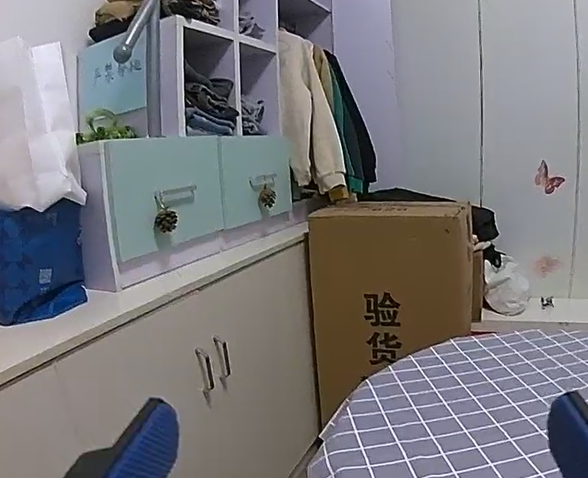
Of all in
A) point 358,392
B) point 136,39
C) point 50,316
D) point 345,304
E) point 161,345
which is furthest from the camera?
point 345,304

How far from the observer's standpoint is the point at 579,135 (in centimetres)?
161.9

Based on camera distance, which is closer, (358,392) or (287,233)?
(358,392)

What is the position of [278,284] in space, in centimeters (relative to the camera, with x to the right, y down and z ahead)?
(-4.2, 12.2, 128.6)

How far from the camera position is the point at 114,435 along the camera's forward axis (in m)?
0.733

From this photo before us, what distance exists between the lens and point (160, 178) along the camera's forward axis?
3.272 feet

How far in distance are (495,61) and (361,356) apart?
4.156ft

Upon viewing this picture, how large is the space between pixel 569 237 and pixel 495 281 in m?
0.409

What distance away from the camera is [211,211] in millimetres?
1169

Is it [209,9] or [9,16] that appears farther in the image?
[209,9]

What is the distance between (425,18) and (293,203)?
99.7 centimetres

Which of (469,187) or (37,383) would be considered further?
(469,187)

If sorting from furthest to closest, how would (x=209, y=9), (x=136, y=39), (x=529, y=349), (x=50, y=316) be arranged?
1. (x=209, y=9)
2. (x=136, y=39)
3. (x=50, y=316)
4. (x=529, y=349)

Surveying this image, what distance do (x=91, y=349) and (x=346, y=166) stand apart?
106.4cm

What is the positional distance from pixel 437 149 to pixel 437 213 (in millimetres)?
716

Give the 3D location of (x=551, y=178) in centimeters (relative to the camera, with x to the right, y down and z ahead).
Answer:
(101.2, -25.4, 169.9)

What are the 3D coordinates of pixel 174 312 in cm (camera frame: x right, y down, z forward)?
(-23.2, 13.7, 89.8)

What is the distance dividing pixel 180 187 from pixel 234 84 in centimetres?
38.6

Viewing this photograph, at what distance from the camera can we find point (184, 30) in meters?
1.082

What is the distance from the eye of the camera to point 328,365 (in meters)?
1.443

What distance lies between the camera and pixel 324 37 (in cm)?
189.1

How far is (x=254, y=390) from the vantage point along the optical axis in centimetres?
116.9

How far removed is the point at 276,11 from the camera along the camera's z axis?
4.753ft
